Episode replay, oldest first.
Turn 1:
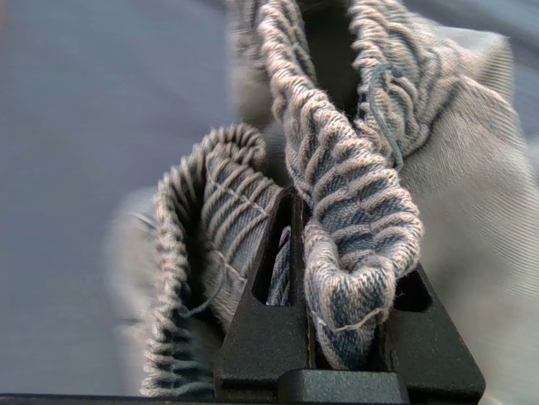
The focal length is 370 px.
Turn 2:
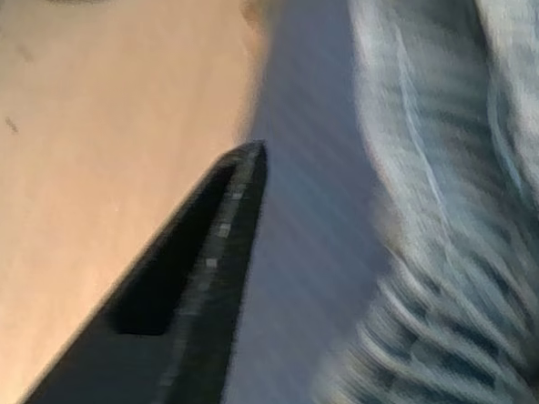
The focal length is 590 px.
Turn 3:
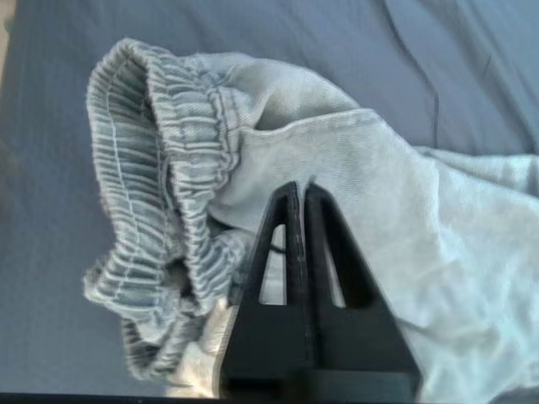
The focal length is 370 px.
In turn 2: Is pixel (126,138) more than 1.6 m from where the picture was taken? No
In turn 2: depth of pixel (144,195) Depth: 0.890 m.
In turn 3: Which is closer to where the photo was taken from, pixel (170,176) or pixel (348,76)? Pixel (170,176) sits closer.
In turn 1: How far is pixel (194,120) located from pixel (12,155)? Close to 0.139 m.
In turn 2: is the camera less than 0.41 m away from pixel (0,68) No
